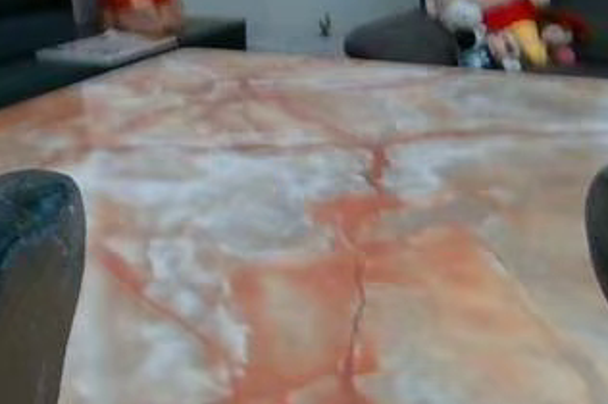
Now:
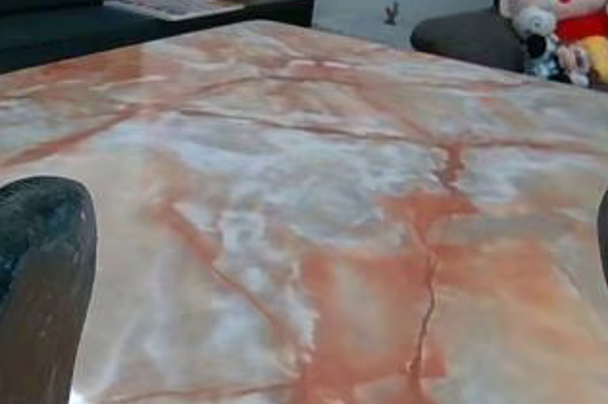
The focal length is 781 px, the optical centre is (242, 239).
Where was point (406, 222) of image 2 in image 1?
[334, 225]
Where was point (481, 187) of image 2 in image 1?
[407, 181]
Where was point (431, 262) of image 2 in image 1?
[360, 261]
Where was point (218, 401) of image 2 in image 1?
out of view
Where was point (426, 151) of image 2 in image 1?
[351, 153]
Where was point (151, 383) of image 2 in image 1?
out of view
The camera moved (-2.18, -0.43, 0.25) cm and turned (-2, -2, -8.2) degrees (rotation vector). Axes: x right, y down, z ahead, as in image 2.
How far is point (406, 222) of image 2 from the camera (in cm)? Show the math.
Same point in image 1: (334, 225)
Lens distortion: small
Without the rotation = (334, 225) rotated by (2, 2, 8.2) degrees = (365, 213)
Parallax in x = 365 - 406 = -41 px
Pixels from centre = 365 - 242 = 123 px
Depth = (focal length * move right - pixels from centre * move ahead) / parallax = (781 * (-2.18) - 123 * 0.25) / (-41) = (-1702.58 - 30.75) / (-41) = -1733.33 / (-41) = 42.3 cm
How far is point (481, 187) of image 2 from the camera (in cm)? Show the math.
Same point in image 1: (407, 181)
Lens distortion: small
Without the rotation = (407, 181) rotated by (2, 2, 8.2) degrees = (445, 179)
Parallax in x = 445 - 481 = -36 px
Pixels from centre = 445 - 242 = 203 px
Depth = (focal length * move right - pixels from centre * move ahead) / parallax = (781 * (-2.18) - 203 * 0.25) / (-36) = (-1702.58 - 50.75) / (-36) = -1753.33 / (-36) = 48.7 cm
